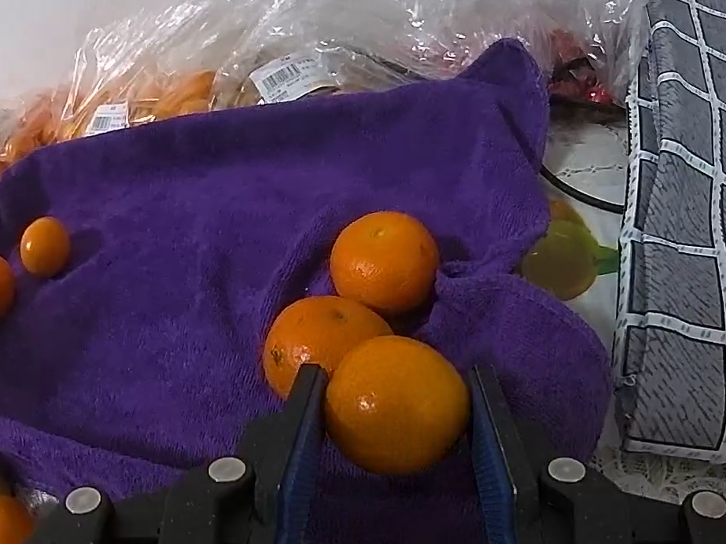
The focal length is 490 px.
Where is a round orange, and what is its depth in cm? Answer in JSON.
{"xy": [314, 329], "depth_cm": 13.9}
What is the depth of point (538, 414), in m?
0.110
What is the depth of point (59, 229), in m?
0.223
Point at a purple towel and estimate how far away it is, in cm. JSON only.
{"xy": [121, 375], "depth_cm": 17.4}
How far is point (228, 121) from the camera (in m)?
0.262
